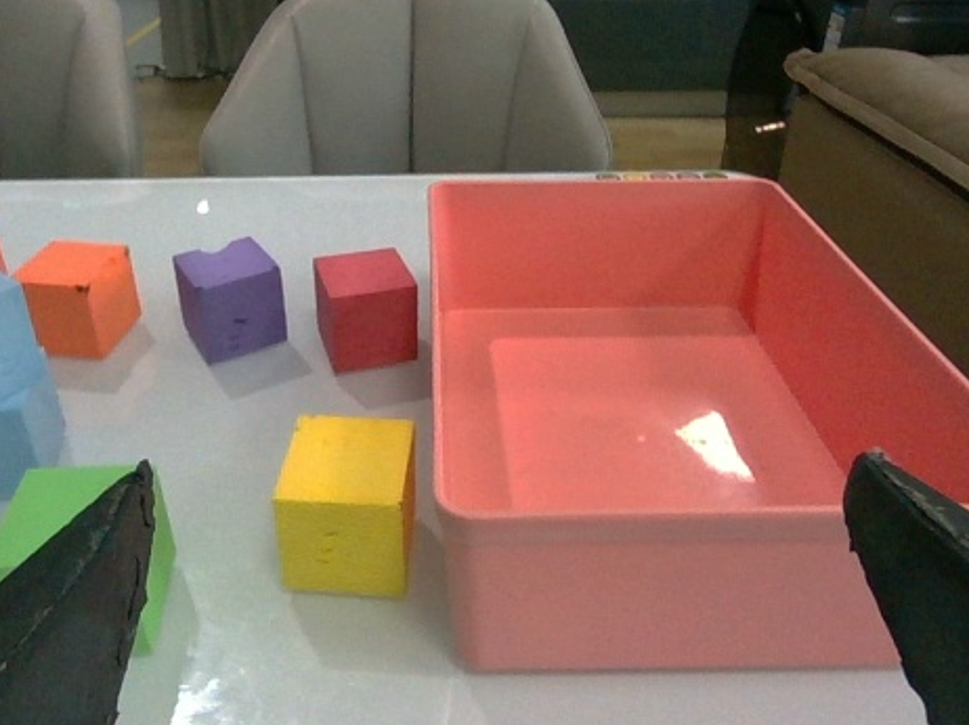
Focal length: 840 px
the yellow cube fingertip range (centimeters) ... 28.7
